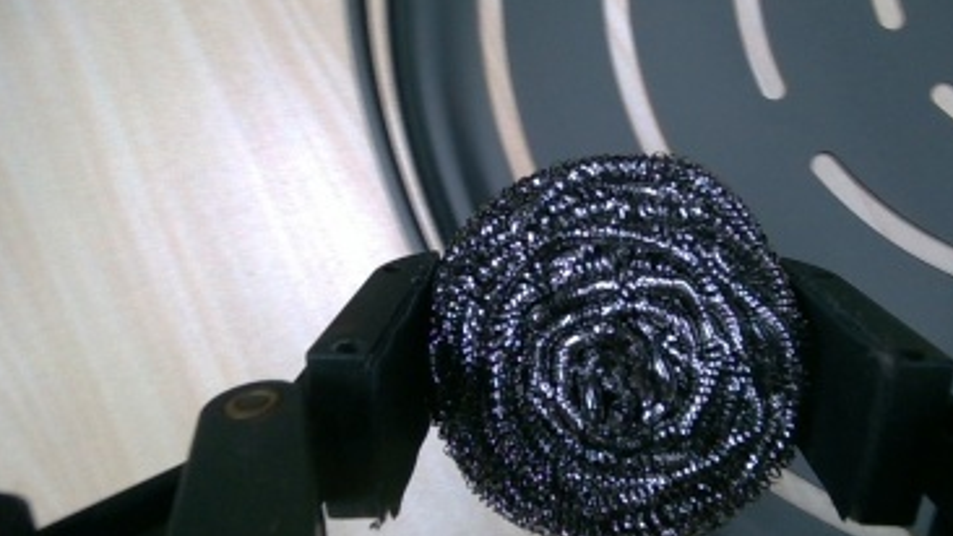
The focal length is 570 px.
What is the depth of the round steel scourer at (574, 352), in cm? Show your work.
Actual span ~ 4.7 cm
Endpoints: (430, 352), (795, 352)
Span in the image = 795 - 430 = 365 px
Distance = focal length * actual span / span in the image = 570 * 4.7 / 365 = 7.3 cm
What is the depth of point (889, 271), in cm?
16.5
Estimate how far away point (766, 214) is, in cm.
17.0
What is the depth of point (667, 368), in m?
0.07
